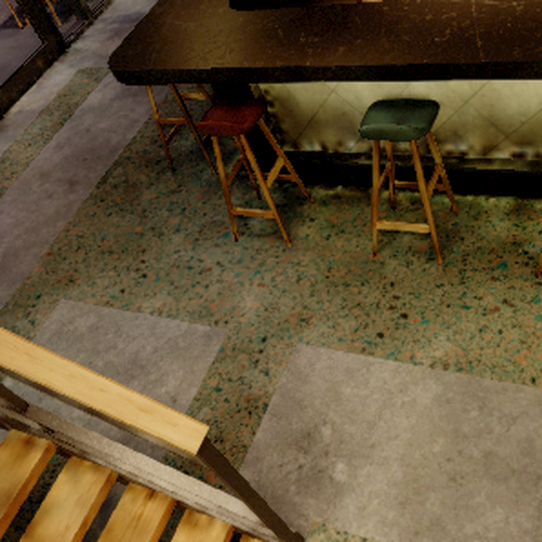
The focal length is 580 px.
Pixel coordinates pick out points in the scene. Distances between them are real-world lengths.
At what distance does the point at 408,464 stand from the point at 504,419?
548 millimetres

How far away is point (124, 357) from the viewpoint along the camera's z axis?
394cm

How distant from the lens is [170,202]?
194 inches

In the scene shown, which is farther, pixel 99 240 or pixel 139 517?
pixel 99 240

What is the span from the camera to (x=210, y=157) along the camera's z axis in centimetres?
518

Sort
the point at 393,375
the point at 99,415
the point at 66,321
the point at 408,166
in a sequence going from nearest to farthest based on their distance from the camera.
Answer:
the point at 99,415, the point at 393,375, the point at 408,166, the point at 66,321

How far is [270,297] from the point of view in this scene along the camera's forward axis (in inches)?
153

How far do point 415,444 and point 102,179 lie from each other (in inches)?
150

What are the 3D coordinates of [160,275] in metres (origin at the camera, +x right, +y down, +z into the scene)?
(-0.79, 0.06, 4.37)

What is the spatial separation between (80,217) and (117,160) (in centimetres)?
72

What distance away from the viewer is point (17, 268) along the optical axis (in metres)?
4.97

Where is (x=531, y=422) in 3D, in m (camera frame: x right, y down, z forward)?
(1.32, 0.77, 2.78)

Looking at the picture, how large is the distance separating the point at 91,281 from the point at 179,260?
72 centimetres

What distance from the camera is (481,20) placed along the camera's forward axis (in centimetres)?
305

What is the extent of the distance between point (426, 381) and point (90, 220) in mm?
3240

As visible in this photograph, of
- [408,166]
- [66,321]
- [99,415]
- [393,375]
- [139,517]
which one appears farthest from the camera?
[66,321]

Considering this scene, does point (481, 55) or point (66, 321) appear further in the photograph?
point (66, 321)

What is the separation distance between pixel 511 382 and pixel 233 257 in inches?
83.8

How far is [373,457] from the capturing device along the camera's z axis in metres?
2.92

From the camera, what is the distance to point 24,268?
4.94 meters

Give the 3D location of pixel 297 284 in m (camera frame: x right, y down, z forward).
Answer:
(0.19, 0.11, 3.90)

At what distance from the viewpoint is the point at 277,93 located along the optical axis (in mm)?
4167

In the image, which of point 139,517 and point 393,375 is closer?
point 139,517
